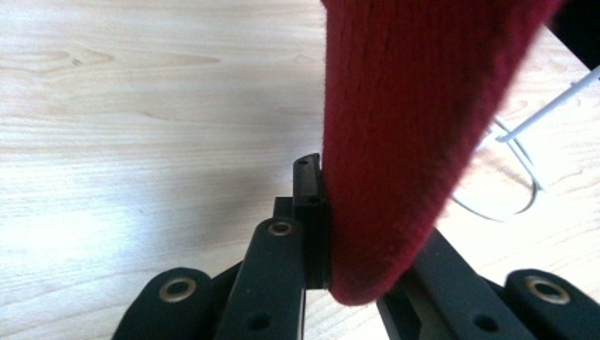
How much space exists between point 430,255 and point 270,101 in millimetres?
181

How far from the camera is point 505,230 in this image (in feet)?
0.763

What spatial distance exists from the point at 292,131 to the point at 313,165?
0.360 ft

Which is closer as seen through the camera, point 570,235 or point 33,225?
point 33,225

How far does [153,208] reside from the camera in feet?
0.526

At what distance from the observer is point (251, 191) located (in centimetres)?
18.3

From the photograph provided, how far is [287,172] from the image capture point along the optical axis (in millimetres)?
199

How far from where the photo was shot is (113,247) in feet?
0.477

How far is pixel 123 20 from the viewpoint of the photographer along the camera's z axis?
0.733 ft

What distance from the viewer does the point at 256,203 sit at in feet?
0.590

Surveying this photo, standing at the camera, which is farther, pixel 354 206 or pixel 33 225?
pixel 33 225

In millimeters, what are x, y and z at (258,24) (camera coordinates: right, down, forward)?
(-36, -128, 271)

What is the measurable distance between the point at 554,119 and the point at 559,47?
219mm

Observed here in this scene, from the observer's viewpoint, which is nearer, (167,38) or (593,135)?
(167,38)

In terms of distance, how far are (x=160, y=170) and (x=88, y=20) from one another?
0.133 m

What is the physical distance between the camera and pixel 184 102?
20.2cm

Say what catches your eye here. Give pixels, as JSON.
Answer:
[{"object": "red fabric", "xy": [411, 128]}]

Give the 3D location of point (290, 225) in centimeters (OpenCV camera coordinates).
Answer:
(-0.2, 1.4, 7.6)
